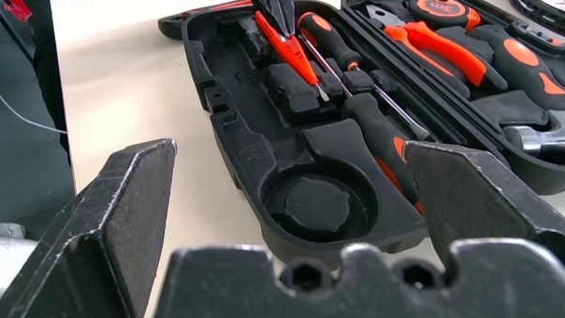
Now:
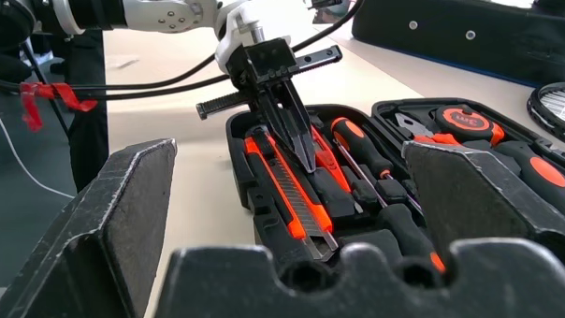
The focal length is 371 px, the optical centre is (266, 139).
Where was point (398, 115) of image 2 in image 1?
[369, 7]
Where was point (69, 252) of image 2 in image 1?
on the gripper
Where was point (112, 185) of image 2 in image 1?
on the gripper
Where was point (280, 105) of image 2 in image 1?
moved
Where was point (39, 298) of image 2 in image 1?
on the gripper
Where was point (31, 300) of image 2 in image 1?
on the gripper
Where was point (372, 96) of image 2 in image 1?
out of view
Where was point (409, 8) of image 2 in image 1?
out of view
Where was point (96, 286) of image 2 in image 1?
on the gripper
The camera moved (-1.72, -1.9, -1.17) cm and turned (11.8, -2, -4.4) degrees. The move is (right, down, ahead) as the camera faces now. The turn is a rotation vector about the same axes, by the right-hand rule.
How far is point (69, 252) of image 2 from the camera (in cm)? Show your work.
Same point in image 1: it moves with the camera, so can't triangulate
Estimated depth ≈ 5.7 cm
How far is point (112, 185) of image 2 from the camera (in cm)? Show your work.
Same point in image 1: it moves with the camera, so can't triangulate
Estimated depth ≈ 6.7 cm
